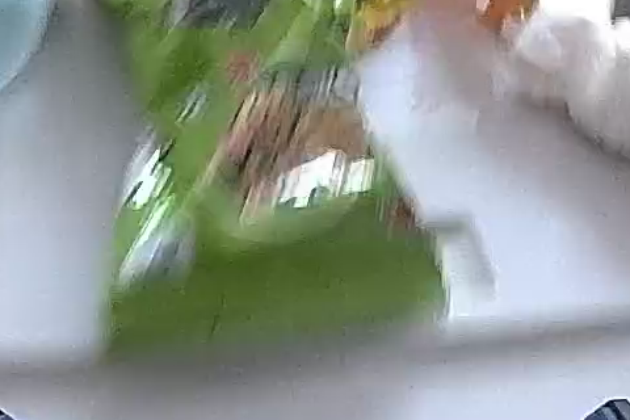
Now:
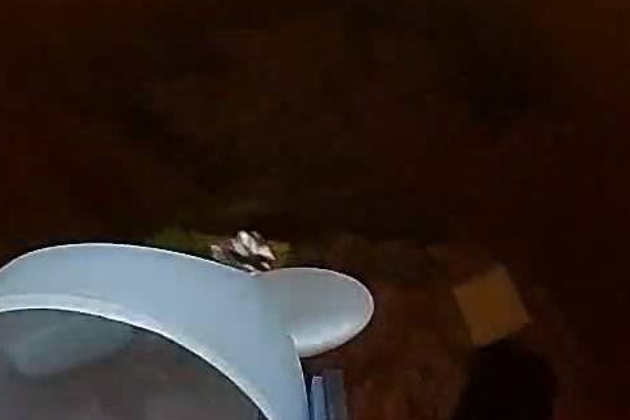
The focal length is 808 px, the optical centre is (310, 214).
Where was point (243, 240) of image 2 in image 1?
out of view
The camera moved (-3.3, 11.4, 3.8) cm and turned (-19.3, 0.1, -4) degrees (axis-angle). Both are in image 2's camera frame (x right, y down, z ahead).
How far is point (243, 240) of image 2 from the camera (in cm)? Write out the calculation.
Same point in image 1: out of view, so can't triangulate
Depth by eye ≈ 39.7 cm
